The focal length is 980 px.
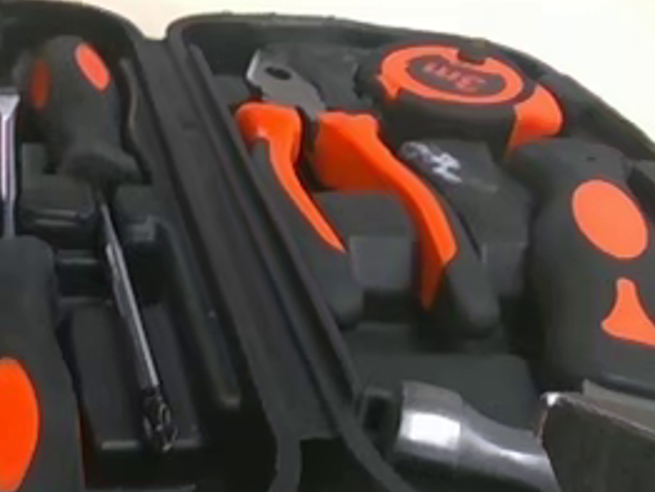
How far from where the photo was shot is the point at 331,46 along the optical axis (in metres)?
0.38

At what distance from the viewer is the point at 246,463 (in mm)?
183

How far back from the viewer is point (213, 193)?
0.25m

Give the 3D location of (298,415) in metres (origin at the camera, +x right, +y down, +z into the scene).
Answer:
(-0.006, 0.032, 0.188)

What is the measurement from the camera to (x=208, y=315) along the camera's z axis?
214 mm

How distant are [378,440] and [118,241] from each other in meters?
0.08

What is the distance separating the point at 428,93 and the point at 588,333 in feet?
0.41

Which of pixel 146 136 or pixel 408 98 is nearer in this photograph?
pixel 146 136

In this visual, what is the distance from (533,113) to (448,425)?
0.17 metres

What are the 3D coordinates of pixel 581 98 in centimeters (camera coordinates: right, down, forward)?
(8.3, -4.9, 35.6)

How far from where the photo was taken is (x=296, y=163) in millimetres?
303

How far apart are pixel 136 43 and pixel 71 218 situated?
0.339 ft

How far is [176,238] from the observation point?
0.782 feet

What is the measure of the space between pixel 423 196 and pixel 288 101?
0.07 meters

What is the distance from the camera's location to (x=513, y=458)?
0.20 metres

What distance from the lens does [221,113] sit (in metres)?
0.28

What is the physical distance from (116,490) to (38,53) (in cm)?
17.8

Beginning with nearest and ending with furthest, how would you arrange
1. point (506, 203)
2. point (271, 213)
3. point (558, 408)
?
point (558, 408) < point (271, 213) < point (506, 203)

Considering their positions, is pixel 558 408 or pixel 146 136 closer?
pixel 558 408

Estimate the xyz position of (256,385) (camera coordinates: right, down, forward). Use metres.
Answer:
(-0.014, 0.027, 0.189)

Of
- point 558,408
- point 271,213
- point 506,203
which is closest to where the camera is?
point 558,408

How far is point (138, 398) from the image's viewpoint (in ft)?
0.64
